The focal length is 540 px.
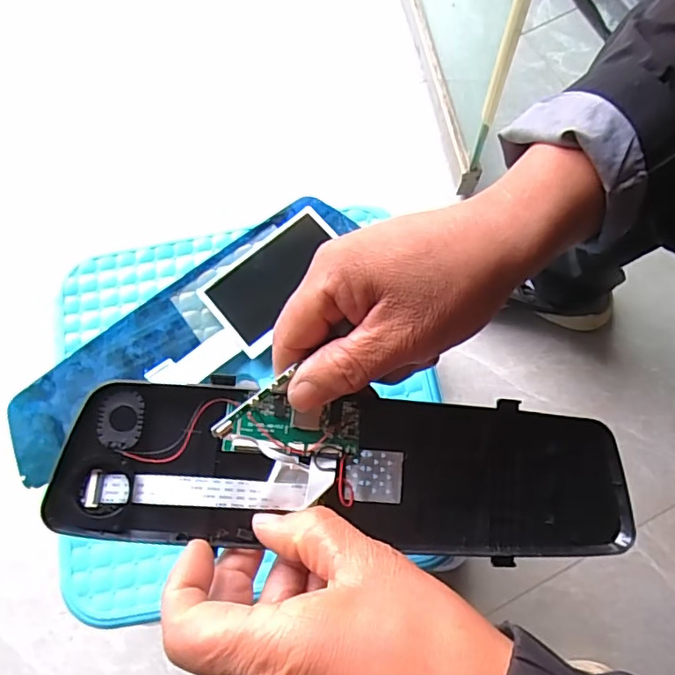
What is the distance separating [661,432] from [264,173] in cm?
115.9

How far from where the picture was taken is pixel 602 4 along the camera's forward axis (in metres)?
0.959

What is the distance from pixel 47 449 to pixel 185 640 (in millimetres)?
221

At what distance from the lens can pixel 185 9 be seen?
1.233m

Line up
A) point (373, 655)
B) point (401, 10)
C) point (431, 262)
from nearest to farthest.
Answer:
1. point (373, 655)
2. point (431, 262)
3. point (401, 10)

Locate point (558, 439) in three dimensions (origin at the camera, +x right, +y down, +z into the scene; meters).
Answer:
(0.119, 0.055, 0.290)

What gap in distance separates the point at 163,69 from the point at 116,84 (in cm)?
12.3

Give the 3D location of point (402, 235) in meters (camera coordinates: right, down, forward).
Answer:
(0.029, -0.046, 0.242)

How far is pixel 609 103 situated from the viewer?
0.254 metres

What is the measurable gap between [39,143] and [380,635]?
1.469 metres

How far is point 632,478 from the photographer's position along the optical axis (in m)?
0.763

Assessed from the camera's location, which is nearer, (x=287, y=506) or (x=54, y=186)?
(x=287, y=506)

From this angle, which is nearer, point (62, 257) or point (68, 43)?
point (68, 43)

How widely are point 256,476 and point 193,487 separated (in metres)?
0.029

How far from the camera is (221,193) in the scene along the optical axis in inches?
61.00

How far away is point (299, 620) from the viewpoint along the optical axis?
0.193m

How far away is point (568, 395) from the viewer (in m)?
0.808

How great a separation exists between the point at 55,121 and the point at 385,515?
4.652ft

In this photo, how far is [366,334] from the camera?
0.244 meters

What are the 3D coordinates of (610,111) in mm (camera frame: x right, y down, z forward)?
(127, -106, 251)

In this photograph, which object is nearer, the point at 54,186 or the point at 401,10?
the point at 401,10

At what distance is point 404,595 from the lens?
0.206 meters

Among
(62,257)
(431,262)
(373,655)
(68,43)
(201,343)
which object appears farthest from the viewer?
(62,257)
